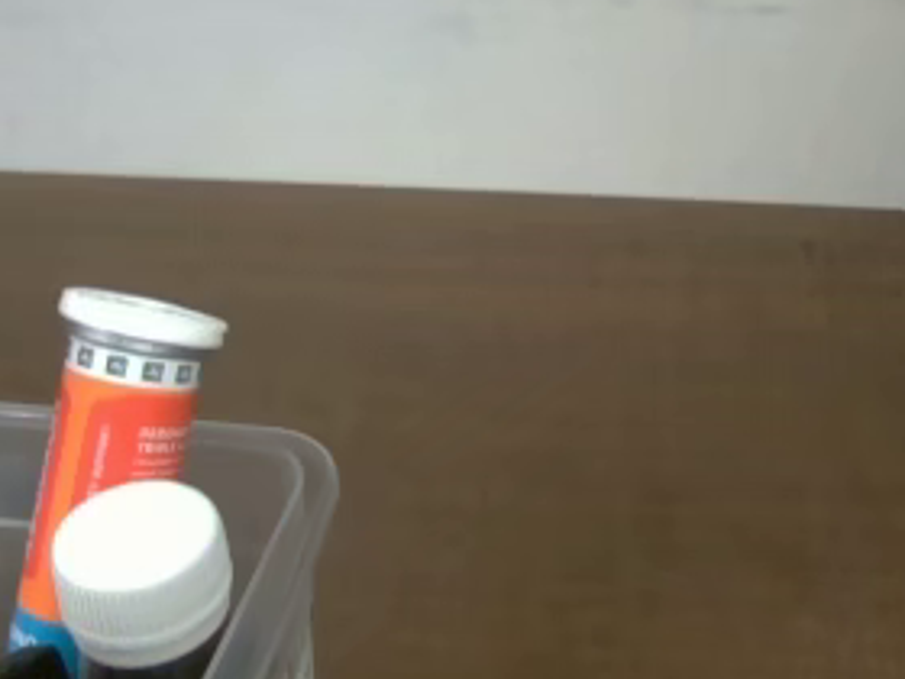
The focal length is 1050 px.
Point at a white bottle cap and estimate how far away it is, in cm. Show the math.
Location: (143, 560)
Opposite edges: (128, 487), (160, 665)
Span in the image = √((160 − 128)² + (665 − 487)²) = 181 px
Real span ≈ 3.3 cm
Depth = focal length × real span ÷ span in the image = 1050 × 3.3 ÷ 181 = 19.1 cm
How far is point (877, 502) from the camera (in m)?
0.392
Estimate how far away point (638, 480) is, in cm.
39.8
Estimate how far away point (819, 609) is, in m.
0.342
